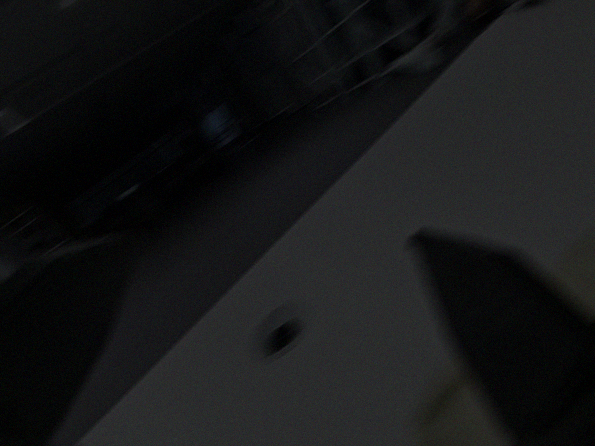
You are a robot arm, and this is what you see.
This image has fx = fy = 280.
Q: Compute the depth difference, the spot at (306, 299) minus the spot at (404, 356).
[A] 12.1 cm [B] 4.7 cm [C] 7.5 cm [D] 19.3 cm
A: A
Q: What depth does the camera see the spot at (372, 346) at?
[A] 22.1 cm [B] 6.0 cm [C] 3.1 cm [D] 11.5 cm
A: A
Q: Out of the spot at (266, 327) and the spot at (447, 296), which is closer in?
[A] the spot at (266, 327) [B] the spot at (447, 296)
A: B
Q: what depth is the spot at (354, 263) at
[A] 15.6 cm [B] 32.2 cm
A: B
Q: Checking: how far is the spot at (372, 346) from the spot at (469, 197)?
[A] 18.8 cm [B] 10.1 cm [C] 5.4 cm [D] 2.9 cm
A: A
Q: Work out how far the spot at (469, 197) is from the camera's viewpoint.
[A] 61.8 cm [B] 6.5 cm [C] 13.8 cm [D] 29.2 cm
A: D
